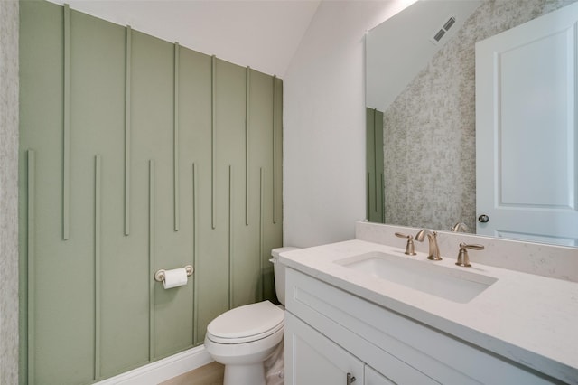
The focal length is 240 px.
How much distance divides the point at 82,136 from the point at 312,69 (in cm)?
147

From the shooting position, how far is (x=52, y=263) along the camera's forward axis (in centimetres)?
121

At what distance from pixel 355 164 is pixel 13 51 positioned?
174 centimetres

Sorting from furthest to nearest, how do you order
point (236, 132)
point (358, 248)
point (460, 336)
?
point (236, 132), point (358, 248), point (460, 336)

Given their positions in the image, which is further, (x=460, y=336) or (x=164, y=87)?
(x=164, y=87)

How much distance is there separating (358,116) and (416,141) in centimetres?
40

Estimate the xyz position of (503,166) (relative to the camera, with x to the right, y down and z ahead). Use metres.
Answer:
(0.78, -0.09, 0.87)

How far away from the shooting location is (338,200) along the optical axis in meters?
1.55

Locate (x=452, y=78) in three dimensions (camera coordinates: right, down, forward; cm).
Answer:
(69, -48, 101)

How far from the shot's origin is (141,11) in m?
1.39

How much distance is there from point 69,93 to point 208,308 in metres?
1.50

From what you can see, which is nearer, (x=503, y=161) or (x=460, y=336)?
(x=460, y=336)

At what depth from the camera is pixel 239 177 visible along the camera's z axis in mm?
1825

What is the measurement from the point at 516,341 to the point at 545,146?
69 centimetres

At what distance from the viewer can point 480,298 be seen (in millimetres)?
612

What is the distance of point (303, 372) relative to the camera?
2.99 ft

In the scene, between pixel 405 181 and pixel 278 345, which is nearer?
pixel 405 181

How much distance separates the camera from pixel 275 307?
1559 millimetres

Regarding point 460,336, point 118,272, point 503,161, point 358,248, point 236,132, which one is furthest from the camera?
point 236,132

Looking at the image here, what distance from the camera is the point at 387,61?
4.27ft

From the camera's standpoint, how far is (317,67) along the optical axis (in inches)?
66.7

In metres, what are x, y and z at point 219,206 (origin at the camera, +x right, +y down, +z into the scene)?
(-0.50, 0.10, 1.73)

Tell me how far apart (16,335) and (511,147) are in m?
2.21
